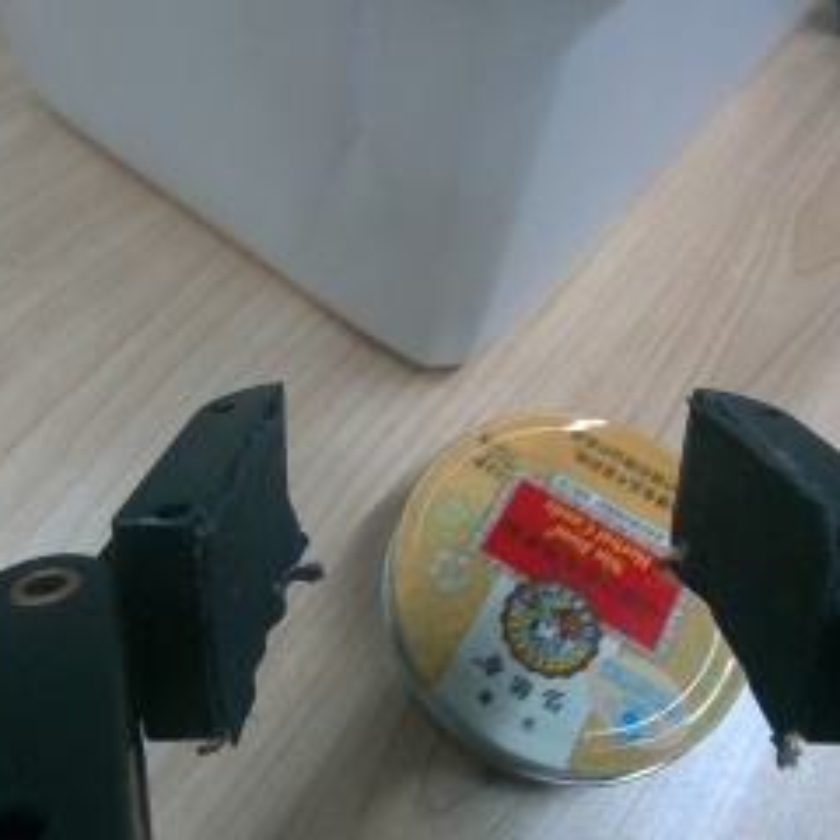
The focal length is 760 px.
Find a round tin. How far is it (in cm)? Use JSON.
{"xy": [568, 659], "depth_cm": 13.5}
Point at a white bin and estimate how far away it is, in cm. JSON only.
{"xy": [414, 141], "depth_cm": 12.7}
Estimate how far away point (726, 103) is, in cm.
25.5
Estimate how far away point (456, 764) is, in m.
0.146
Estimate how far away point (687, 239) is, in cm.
22.1
